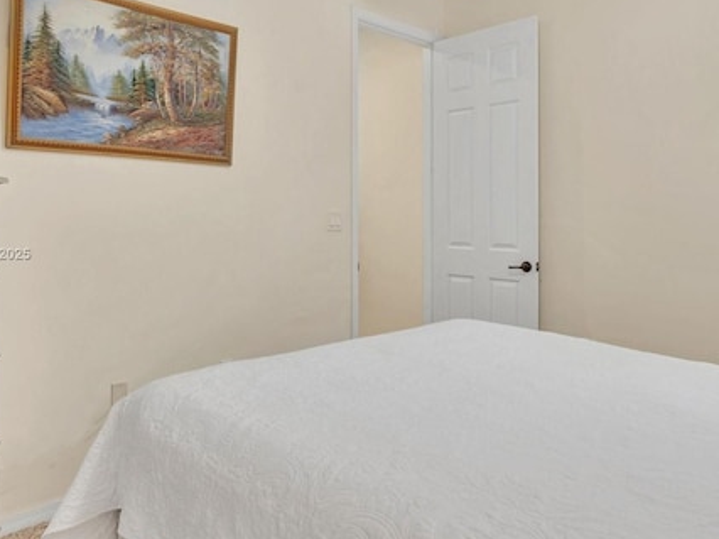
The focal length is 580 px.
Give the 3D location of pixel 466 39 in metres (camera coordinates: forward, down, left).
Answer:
(3.60, -1.43, -0.67)

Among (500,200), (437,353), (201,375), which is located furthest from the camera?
(500,200)

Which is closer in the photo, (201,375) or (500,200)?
(201,375)

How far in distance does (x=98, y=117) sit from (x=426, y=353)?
166 cm

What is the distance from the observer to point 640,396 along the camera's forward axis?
4.99ft

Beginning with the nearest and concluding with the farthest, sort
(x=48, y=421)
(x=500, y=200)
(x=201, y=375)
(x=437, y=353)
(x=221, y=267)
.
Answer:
(x=201, y=375)
(x=437, y=353)
(x=48, y=421)
(x=221, y=267)
(x=500, y=200)

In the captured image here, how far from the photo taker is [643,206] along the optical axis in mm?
2994

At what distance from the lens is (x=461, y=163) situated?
3.70 meters

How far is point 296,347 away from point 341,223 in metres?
0.75

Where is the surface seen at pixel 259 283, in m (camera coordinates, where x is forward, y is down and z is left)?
(3.01, 0.07, 0.52)

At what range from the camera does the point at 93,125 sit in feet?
7.87

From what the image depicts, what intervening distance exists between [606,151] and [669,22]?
2.19 ft

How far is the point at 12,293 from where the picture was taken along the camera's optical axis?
224cm

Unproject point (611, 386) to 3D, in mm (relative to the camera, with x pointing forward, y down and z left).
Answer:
(1603, 316, -686)

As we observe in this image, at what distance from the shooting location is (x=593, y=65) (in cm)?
315

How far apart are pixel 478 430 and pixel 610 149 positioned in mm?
2335

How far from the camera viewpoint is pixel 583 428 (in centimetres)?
129

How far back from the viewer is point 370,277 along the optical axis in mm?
4566

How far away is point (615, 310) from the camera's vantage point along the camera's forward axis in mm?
3122

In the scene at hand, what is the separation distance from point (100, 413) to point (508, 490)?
2031 mm

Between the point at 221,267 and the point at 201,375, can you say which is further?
the point at 221,267

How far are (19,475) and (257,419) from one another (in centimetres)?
153

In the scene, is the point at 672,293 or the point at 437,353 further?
the point at 672,293
